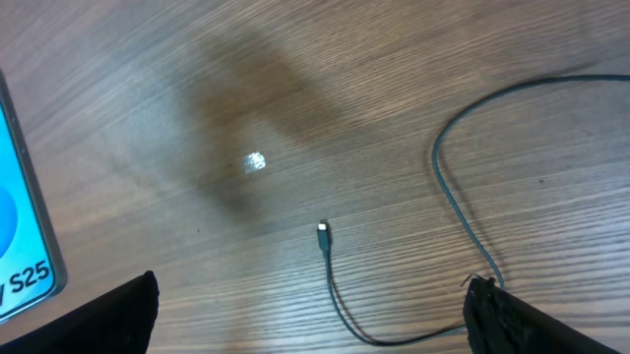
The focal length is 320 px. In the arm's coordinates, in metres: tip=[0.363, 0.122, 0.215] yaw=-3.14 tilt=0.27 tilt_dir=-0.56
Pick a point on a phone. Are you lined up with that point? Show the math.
Phone: at (33, 278)
Spot straight below the gripper: (367, 148)
Gap right in the picture ≈ -0.141 m
Gap up in the picture ≈ -0.031 m
Picture right, in the arm's axes = (cos(yaw), sin(yaw)) = (cos(-3.14), sin(-3.14)) = (-1.000, -0.002)
Picture up, in the arm's axes = (-sin(yaw), cos(yaw)) = (0.002, -1.000)
Move = gap right × picture right + gap up × picture up = -0.141 × (-1.000, -0.002) + (-0.031) × (0.002, -1.000) = (0.141, 0.031) m
New position = tip + move = (0.363, 0.122) + (0.141, 0.031) = (0.504, 0.153) m
Distance to move = √(0.141² + 0.031²) = 0.144 m
Lined up (within 0.02 m)? 0.144 ≥ 0.02, so no
